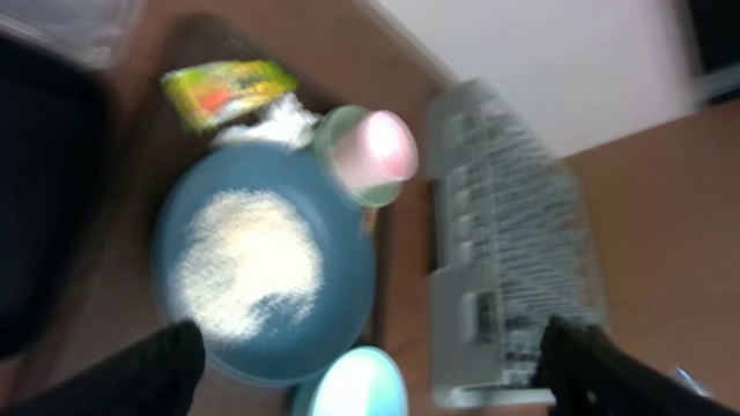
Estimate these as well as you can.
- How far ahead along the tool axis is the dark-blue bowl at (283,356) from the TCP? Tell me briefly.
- It's 16.5cm.
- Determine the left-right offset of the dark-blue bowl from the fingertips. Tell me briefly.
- Close to 7.7cm to the left.
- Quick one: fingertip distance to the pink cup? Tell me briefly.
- Estimated at 29.4cm.
